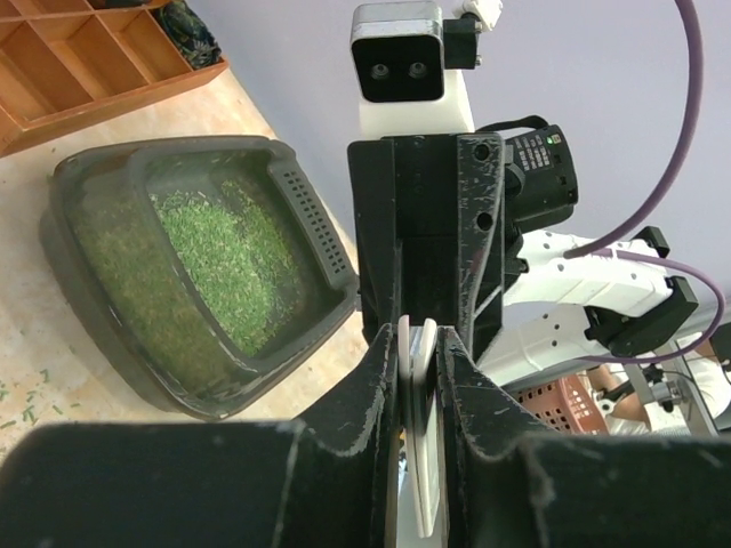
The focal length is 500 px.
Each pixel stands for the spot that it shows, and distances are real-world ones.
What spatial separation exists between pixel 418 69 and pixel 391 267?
0.097 meters

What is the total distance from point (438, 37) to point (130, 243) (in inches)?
11.35

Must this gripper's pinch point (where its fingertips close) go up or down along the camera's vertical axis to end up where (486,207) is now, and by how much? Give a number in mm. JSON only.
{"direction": "up", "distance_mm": 50}

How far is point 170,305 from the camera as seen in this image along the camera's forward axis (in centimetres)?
40.2

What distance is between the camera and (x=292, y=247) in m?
0.679

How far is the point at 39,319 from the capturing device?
422mm

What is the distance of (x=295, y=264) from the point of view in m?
0.683

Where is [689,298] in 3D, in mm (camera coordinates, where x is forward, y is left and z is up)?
(434, -306, -23)

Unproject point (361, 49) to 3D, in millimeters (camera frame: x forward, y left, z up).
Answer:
(225, 1, 102)

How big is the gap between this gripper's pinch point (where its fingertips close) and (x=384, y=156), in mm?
117

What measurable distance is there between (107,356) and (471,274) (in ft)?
1.189

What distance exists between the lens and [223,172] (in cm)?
63.2

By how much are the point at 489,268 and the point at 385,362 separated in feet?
0.492

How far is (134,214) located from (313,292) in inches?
11.99

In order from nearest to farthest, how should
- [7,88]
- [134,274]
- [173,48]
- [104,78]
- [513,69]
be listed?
[134,274]
[7,88]
[104,78]
[173,48]
[513,69]

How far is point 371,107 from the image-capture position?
25.5 centimetres

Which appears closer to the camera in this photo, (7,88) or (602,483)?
(602,483)

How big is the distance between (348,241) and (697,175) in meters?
0.584

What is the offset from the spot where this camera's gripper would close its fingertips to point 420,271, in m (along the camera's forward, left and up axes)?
(0.107, -0.013, 0.021)

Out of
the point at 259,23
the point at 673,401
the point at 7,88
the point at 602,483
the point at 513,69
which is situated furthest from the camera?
the point at 673,401

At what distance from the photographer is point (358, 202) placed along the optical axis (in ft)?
0.782

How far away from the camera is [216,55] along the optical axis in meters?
0.676

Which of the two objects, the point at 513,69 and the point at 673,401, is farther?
the point at 673,401

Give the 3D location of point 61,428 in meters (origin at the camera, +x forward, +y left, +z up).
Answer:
(0.037, 0.021, -0.011)

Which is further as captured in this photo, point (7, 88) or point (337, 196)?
point (337, 196)

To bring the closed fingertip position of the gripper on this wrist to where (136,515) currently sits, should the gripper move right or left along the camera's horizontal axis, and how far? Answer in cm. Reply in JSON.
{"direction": "left", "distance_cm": 3.1}

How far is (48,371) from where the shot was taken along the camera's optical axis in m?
0.411
